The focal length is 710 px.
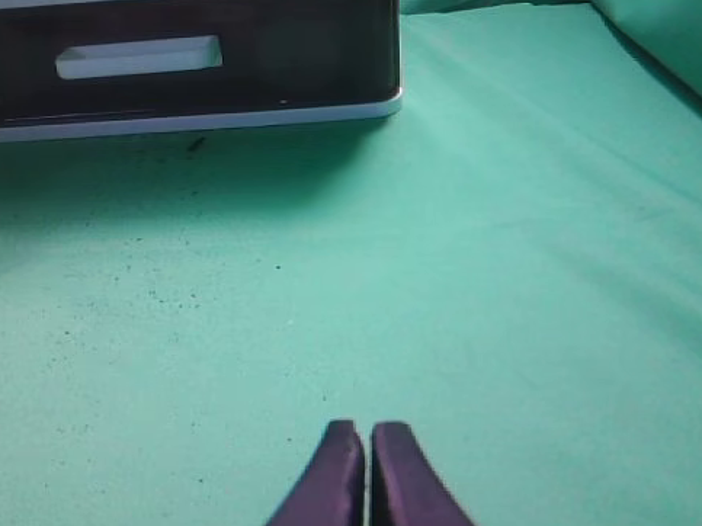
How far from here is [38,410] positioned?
0.321 meters

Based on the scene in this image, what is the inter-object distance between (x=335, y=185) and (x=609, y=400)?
0.209 meters

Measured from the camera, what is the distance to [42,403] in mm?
324

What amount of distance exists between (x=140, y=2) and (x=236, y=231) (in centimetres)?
15.7

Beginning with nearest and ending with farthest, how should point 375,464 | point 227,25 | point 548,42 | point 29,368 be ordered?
point 375,464 < point 29,368 < point 227,25 < point 548,42

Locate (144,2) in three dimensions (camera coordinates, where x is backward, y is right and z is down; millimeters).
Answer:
(-438, -125, -159)

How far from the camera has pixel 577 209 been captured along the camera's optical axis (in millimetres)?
394

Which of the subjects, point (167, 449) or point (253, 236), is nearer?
point (167, 449)

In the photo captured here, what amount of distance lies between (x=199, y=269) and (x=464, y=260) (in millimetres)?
141

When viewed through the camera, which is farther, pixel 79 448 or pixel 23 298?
pixel 23 298

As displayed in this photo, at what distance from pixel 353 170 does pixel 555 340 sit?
0.178 m

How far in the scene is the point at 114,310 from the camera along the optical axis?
36.6cm

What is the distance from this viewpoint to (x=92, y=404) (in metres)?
0.321

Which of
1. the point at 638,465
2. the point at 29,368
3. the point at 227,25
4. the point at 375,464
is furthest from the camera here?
the point at 227,25

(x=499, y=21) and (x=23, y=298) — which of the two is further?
(x=499, y=21)

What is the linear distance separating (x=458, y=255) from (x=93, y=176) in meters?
0.246

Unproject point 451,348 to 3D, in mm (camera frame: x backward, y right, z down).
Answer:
(-325, 46, 39)

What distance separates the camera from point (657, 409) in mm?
290

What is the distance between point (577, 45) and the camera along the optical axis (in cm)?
54.6

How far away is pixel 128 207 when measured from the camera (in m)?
0.435

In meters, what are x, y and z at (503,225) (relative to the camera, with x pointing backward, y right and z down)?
(-0.389, 0.084, -0.020)

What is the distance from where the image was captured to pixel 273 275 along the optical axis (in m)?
0.375

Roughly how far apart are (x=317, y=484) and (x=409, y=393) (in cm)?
22.0
